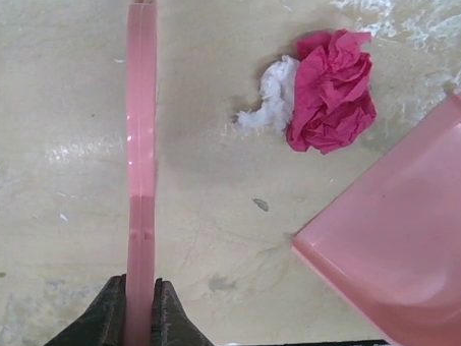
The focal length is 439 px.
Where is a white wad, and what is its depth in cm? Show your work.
Location: (275, 96)
Endpoints: (255, 129), (298, 62)
Apparent span = √((298 − 255)² + (129 − 62)²) = 80 px
Physical span ≈ 4.8 cm
Distance = focal length × physical span ÷ apparent span = 439 × 4.8 ÷ 80 = 26.3 cm
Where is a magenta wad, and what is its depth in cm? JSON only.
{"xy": [333, 89], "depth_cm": 23.9}
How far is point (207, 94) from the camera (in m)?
0.280
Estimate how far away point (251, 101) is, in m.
0.280
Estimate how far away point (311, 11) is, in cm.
25.2
